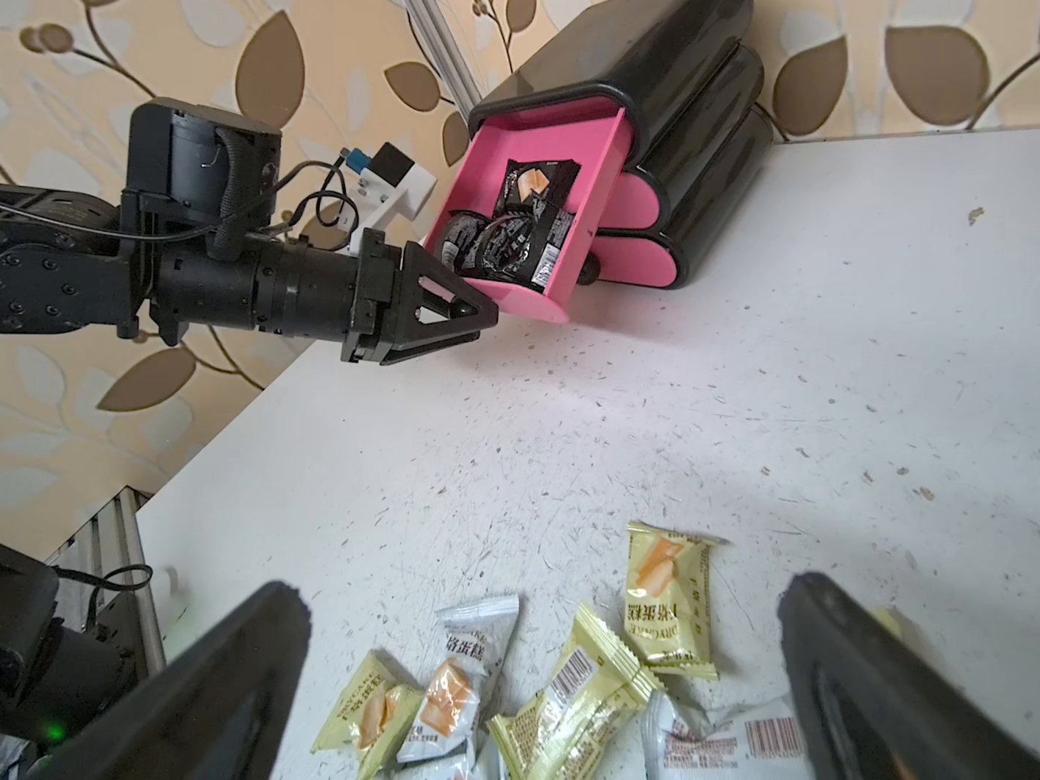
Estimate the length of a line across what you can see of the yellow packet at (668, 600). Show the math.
Physical span ≈ 4.3 cm
Edges: (626, 599), (709, 601)
Span in pixels = √((709 - 626)² + (601 - 599)²) = 83 px
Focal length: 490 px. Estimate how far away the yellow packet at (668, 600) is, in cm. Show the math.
Distance from the camera = focal length × physical span / span in pixels = 490 × 4.3 / 83 = 25.4 cm
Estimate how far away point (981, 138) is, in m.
0.414
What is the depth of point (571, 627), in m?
0.289
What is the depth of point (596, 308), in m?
0.479
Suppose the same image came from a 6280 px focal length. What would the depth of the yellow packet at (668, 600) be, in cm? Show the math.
Distance from the camera = focal length × physical span / span in pixels = 6280 × 4.3 / 83 = 325.3 cm
